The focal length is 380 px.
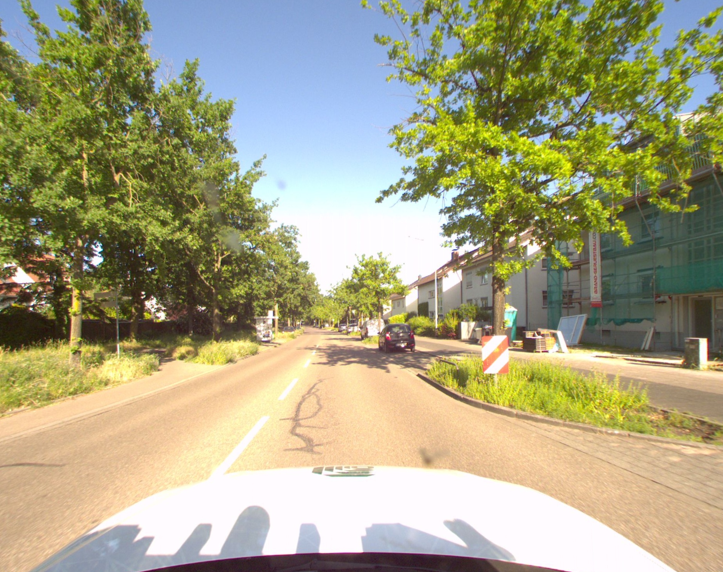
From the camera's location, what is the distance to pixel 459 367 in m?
9.17

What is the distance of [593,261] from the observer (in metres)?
19.7

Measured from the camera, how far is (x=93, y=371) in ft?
31.2

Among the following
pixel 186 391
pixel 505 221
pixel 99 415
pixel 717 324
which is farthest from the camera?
pixel 717 324

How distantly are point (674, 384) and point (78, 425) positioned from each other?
11.4 meters

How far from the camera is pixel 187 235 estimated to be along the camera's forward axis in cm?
1264

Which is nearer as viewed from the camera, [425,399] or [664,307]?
[425,399]

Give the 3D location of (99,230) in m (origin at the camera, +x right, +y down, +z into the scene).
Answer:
(-6.54, -1.35, 9.16)

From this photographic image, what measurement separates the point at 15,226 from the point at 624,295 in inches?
877

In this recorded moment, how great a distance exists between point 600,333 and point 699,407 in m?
16.9

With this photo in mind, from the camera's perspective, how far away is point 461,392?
7704mm

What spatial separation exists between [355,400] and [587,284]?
19.7 meters

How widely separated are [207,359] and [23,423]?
9.34 metres

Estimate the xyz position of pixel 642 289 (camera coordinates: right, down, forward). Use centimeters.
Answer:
(1297, 26, 1855)

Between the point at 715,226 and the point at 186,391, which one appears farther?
the point at 715,226

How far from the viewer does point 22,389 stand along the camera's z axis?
743cm

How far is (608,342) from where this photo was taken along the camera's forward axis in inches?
808

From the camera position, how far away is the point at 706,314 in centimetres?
1583

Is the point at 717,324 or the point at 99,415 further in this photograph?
the point at 717,324

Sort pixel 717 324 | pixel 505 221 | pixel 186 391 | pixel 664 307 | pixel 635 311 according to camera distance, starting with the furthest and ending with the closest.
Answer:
pixel 635 311
pixel 664 307
pixel 717 324
pixel 186 391
pixel 505 221

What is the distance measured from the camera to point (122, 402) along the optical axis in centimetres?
776

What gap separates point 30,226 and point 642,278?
2326 centimetres

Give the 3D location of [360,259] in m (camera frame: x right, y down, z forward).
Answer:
(-0.26, -2.05, 31.76)
